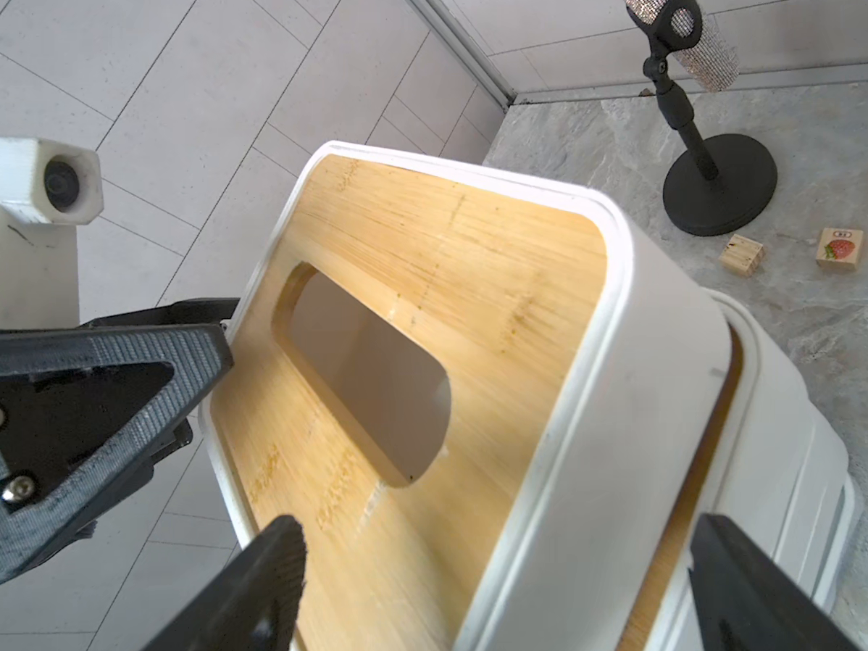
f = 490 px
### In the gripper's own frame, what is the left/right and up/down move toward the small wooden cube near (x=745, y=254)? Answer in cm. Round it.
In the tool frame, pointing the fingers straight at the small wooden cube near (x=745, y=254) calls for a shift of 24 centimeters to the right and 12 centimeters down.

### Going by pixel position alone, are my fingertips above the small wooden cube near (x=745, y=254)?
No.

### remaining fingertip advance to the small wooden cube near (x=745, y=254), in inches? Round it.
Roughly 14 inches.

